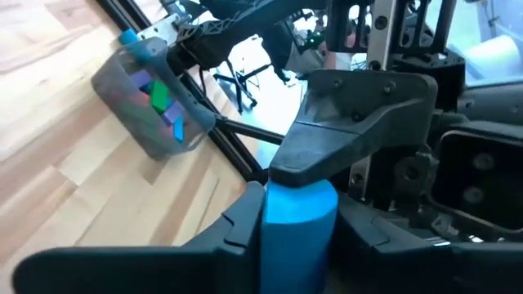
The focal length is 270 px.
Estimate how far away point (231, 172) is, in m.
0.69
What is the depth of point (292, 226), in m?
0.07
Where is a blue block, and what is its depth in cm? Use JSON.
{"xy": [296, 233], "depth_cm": 7.3}
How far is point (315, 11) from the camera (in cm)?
44.5
